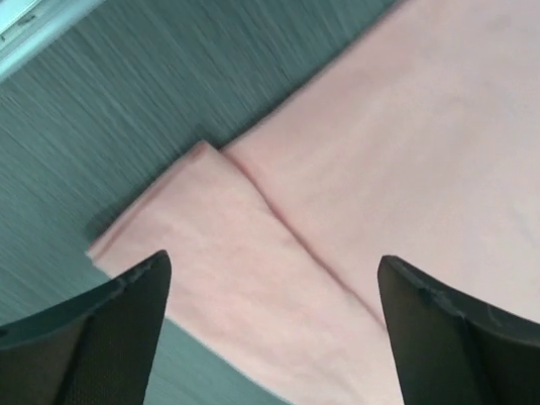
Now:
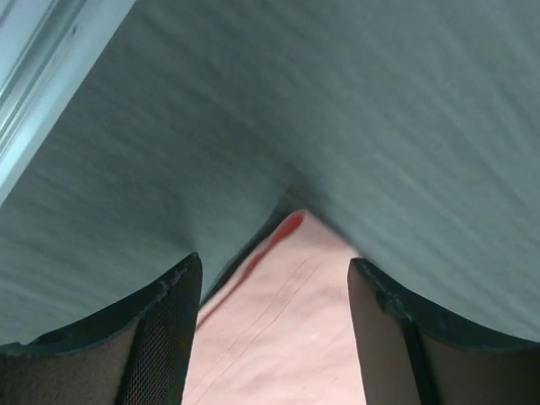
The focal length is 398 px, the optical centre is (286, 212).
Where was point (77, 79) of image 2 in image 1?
out of view
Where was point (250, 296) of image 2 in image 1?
[373, 46]
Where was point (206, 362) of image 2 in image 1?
[320, 95]
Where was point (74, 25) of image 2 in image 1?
out of view
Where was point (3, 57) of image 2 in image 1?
out of view
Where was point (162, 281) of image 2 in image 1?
on the gripper
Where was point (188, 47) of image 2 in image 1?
out of view
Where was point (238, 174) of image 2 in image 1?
out of view
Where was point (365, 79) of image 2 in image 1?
out of view
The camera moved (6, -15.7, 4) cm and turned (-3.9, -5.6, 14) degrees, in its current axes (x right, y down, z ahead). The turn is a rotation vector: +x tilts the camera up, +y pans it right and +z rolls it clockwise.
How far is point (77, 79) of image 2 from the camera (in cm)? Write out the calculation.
Same point in image 1: out of view, so can't triangulate
Depth ≈ 12.2 cm
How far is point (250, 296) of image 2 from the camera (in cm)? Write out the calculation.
Same point in image 1: (373, 46)
Lens distortion: small
With the camera's turn undone = (373, 46) rotated by (3.9, 5.6, -14) degrees = (369, -13)
Shift in y = -13 - 296 = -309 px
Pixels from centre = -13 - 212 = -225 px
Depth = (focal length · move down - pixels from centre · move ahead) / shift = (398 · (-15.7) - (-225) · 4) / (-309) = (-6248.6 - (-900)) / (-309) = -5348.6 / (-309) = 17.3 cm
